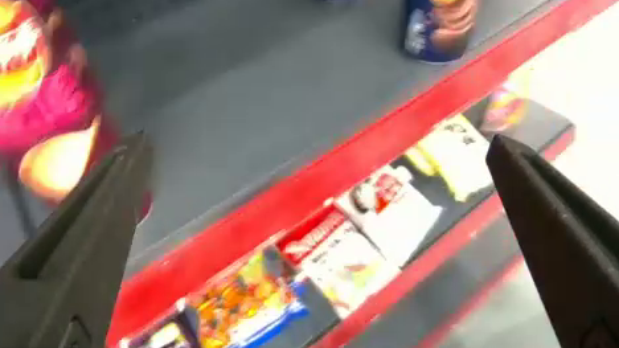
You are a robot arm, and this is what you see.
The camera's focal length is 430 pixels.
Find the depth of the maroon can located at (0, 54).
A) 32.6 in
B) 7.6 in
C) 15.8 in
B) 7.6 in
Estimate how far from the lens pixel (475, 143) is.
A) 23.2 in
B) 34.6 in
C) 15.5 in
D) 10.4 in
B) 34.6 in
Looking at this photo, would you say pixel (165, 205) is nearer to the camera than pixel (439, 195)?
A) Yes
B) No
A) Yes
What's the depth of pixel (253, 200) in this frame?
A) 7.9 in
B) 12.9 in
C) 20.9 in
B) 12.9 in
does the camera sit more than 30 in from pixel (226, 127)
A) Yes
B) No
B) No
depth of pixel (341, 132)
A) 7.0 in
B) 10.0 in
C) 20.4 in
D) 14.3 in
D) 14.3 in
